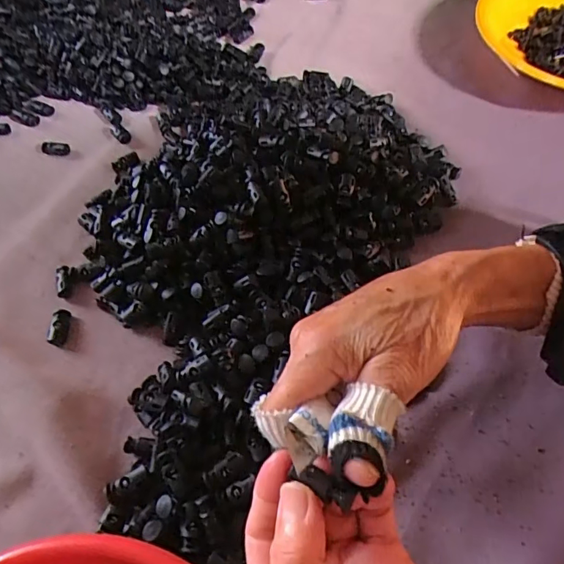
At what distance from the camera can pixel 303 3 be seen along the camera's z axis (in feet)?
1.94

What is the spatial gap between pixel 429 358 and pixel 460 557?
0.15 metres

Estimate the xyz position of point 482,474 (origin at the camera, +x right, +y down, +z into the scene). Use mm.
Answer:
(126, 121, 292)

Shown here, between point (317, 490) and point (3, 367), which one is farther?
point (3, 367)

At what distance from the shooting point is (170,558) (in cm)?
25.7

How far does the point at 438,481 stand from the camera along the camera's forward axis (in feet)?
0.95

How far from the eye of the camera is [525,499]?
0.927ft

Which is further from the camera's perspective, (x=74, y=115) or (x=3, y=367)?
(x=74, y=115)

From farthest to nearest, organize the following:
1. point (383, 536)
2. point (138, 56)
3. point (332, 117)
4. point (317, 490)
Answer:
point (138, 56) > point (332, 117) > point (383, 536) > point (317, 490)

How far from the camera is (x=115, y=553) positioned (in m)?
0.26

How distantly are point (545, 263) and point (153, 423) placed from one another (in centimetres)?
25.8

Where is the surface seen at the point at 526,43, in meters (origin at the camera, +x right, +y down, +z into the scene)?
(0.266, -0.260, 0.507)

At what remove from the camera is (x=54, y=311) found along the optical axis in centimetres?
37.5

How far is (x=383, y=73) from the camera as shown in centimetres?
51.0

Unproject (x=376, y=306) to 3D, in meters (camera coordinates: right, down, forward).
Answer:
(0.043, 0.011, 0.210)

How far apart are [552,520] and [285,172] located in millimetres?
297

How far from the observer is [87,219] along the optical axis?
0.42 m

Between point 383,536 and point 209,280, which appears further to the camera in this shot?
point 209,280

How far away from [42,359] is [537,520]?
34.9 cm

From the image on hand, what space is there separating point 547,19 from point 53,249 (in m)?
0.58

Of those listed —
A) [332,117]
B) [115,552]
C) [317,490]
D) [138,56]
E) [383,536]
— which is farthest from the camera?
[138,56]

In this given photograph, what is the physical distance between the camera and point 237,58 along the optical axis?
1.701ft

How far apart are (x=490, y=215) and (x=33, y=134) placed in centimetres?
46.7
